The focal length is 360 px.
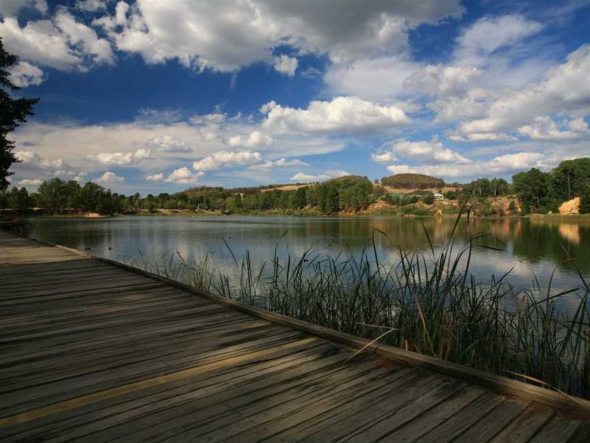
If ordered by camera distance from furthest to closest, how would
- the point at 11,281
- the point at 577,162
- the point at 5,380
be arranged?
the point at 577,162 → the point at 11,281 → the point at 5,380

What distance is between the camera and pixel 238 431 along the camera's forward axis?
154 cm

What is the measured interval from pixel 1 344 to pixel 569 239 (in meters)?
24.4

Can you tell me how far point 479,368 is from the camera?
10.6ft

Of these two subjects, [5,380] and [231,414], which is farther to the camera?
[5,380]

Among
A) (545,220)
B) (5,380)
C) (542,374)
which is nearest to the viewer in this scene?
(5,380)

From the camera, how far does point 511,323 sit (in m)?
3.87

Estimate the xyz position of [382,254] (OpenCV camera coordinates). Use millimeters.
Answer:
(3567, 1357, 14867)

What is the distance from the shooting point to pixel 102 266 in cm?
682

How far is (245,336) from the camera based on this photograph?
282cm

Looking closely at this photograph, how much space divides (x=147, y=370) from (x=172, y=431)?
72cm

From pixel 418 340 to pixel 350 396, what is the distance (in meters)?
1.17

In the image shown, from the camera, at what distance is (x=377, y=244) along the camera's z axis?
63.0ft

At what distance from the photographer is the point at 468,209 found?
262 cm

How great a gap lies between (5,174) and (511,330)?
25130mm

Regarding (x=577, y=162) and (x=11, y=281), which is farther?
(x=577, y=162)

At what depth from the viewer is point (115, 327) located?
3.07 m

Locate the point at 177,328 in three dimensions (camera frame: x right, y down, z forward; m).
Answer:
(-0.98, 0.89, 3.03)

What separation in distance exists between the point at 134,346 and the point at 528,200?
267 ft

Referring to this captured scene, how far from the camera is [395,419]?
1.63 metres

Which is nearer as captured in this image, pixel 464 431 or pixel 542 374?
pixel 464 431

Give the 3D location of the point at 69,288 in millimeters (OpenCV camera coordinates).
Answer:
(-2967, 878, 4785)

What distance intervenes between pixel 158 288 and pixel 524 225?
41241 mm
